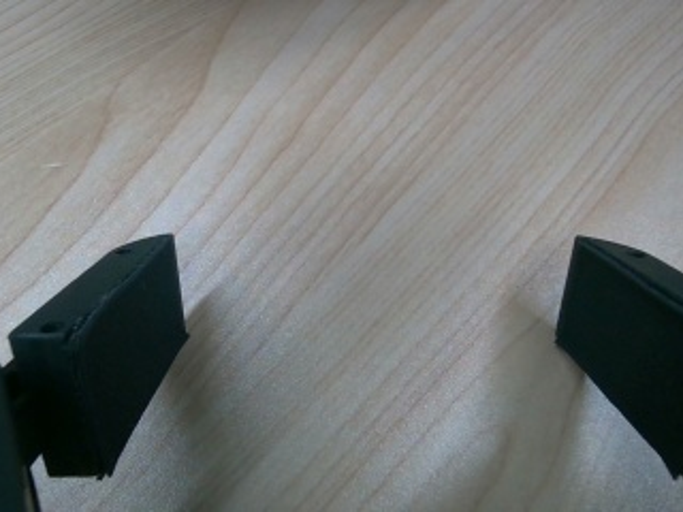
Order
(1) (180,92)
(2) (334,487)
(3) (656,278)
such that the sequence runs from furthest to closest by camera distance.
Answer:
(1) (180,92)
(2) (334,487)
(3) (656,278)

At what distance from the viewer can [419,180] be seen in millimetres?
119

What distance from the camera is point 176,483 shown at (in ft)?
0.29

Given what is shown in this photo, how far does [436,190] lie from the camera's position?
118 mm

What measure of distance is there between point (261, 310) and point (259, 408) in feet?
0.07

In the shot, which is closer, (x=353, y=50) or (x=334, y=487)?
(x=334, y=487)

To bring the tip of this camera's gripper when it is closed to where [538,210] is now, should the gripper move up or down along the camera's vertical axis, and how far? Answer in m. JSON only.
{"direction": "up", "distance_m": 0.019}

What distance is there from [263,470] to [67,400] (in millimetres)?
43

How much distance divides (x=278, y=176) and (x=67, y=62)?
0.251ft

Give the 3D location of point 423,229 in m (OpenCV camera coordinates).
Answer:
(0.020, -0.006, 0.113)

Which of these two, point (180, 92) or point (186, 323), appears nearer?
point (186, 323)

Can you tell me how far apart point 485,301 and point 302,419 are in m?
0.05

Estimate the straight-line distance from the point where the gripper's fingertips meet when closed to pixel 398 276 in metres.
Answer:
0.009

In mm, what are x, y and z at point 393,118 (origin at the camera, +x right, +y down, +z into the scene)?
(14, -38, 128)

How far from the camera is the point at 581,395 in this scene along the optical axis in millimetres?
97

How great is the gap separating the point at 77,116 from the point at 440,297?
0.358 feet

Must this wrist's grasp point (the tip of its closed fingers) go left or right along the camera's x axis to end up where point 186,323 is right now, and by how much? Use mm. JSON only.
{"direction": "left", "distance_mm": 42}

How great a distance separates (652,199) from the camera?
0.387 feet

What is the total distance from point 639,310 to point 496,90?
0.08 metres

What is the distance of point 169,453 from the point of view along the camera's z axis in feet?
0.30

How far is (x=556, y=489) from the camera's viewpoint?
8.9 centimetres

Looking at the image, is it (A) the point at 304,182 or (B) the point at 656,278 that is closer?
(B) the point at 656,278

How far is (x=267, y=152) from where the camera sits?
0.12m

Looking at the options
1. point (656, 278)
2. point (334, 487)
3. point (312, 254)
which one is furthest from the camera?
point (312, 254)

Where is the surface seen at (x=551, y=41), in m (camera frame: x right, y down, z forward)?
(0.064, -0.066, 0.142)

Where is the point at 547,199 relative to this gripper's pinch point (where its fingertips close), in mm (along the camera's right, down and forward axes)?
(44, -22, 4)

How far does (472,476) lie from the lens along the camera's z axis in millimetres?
90
